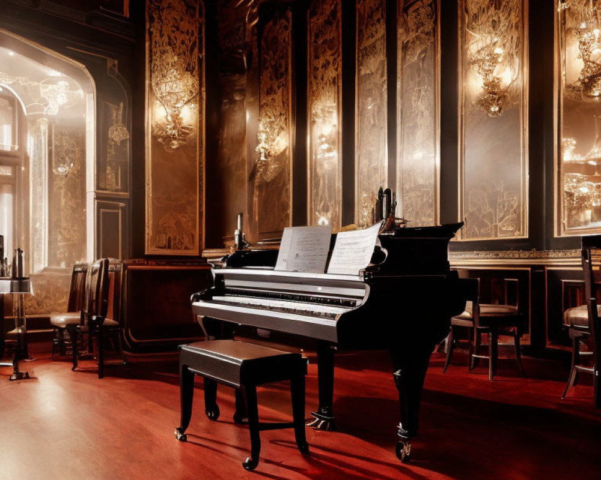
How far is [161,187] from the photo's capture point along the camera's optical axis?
7.21m

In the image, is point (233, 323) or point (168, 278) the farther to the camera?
point (168, 278)

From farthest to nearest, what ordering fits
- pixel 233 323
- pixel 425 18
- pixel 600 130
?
1. pixel 425 18
2. pixel 600 130
3. pixel 233 323

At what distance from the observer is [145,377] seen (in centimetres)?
502

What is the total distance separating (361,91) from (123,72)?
10.2ft

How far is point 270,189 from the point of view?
305 inches

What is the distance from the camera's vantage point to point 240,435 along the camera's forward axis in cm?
316

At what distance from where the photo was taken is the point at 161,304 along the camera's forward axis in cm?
691

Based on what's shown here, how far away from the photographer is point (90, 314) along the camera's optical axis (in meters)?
5.32

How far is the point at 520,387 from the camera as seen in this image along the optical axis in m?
4.37

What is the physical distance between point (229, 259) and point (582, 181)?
10.3 ft

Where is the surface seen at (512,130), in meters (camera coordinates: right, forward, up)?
(2.08, 5.25, 1.07)

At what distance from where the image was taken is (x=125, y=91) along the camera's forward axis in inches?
278

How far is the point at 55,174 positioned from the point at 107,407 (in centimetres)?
518

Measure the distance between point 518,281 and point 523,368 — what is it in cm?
81

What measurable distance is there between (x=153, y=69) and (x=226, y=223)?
2338 mm

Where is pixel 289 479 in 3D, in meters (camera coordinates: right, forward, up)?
(-0.05, 2.50, -1.12)

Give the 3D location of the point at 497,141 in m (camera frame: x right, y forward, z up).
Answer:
(1.97, 5.38, 0.99)

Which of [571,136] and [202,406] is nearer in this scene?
[202,406]

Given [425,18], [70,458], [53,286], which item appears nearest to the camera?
[70,458]

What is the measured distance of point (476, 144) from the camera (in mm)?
5562

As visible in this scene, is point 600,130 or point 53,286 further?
point 53,286

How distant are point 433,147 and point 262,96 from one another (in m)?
3.09
